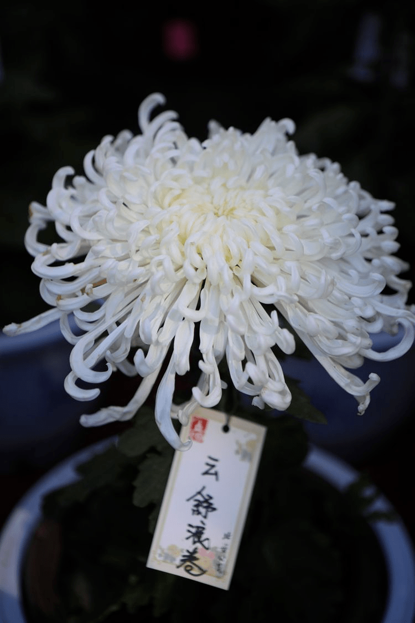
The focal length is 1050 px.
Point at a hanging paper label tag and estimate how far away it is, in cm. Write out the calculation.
Position in the image: (208, 498)
Endpoints: (186, 577), (231, 417)
Apparent size = sqrt((231 - 186)^2 + (577 - 417)^2) = 166 px
Actual size ≈ 8.7 cm
Depth = focal length * actual size / apparent size = 1050 * 8.7 / 166 = 55.0 cm
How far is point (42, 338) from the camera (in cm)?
81.1
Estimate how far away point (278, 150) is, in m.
0.57
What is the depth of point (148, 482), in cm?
55.3
